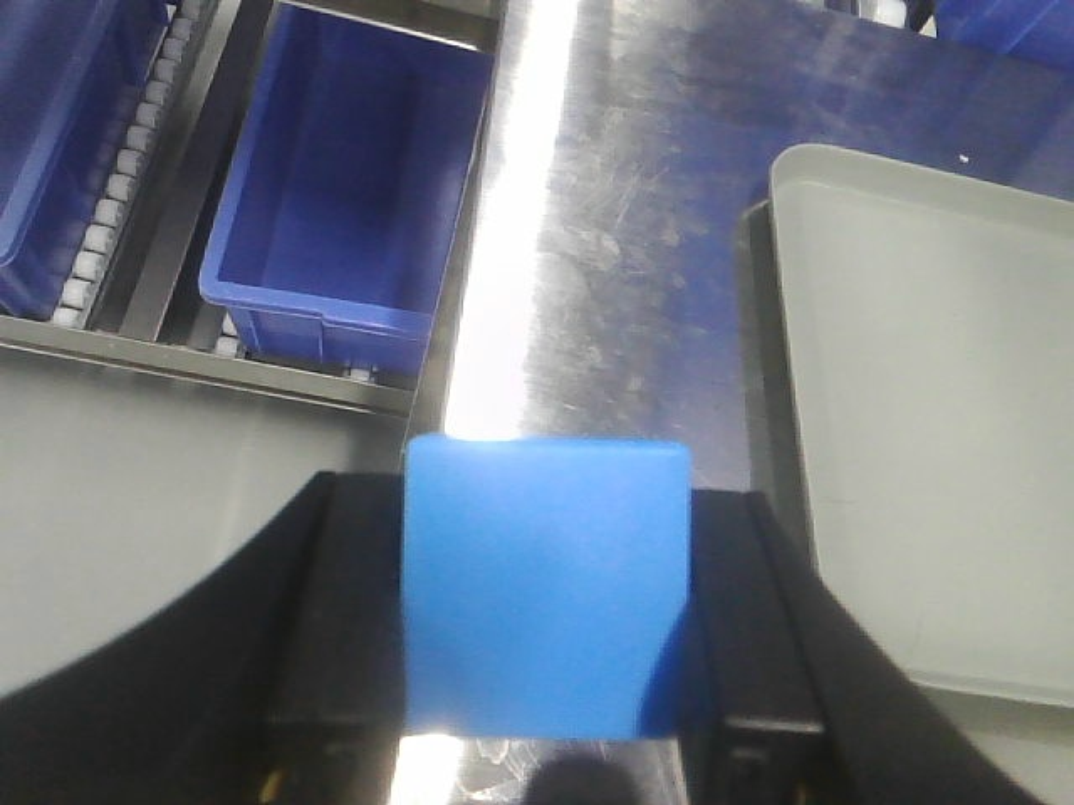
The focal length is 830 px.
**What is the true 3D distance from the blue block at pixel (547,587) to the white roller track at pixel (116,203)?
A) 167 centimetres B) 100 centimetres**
B) 100 centimetres

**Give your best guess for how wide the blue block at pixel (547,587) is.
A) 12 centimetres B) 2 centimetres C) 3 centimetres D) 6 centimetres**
C) 3 centimetres

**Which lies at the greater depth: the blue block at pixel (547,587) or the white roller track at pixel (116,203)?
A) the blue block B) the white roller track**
B) the white roller track

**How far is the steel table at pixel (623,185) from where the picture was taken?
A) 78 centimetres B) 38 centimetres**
B) 38 centimetres

